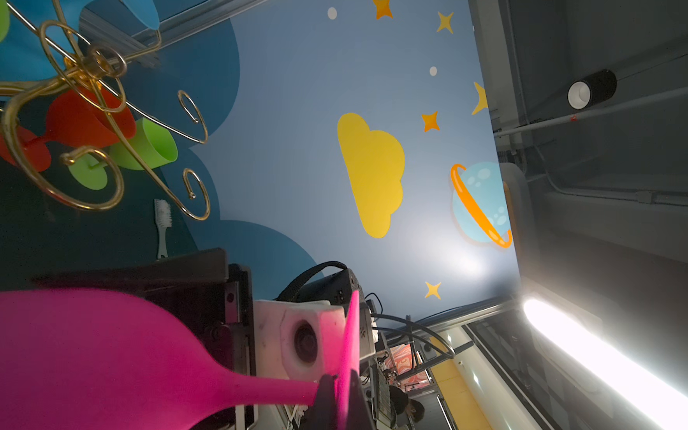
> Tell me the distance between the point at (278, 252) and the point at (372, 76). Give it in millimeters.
~565 millimeters
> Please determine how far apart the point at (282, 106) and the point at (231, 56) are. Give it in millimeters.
~175 millimeters
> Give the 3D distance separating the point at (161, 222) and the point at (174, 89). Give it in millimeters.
~353 millimeters
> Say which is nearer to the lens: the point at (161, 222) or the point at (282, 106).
The point at (161, 222)
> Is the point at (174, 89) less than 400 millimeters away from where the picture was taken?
No
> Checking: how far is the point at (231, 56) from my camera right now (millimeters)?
~723 millimeters
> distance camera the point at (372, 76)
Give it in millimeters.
~749 millimeters
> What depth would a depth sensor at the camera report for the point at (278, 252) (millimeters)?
~841 millimeters
